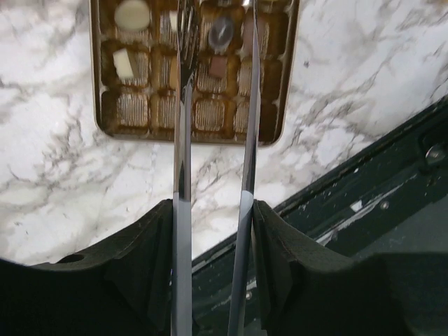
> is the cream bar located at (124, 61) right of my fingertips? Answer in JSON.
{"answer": false}
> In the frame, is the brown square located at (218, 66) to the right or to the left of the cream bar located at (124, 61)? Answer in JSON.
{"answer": "right"}
